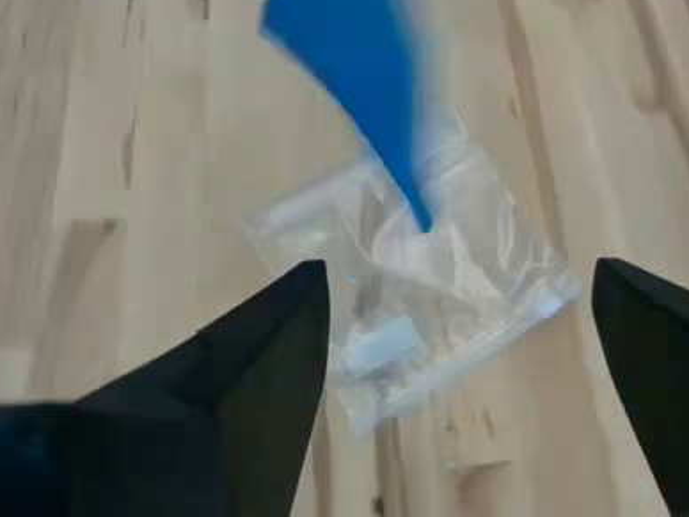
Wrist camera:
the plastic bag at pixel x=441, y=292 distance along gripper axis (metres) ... 0.216
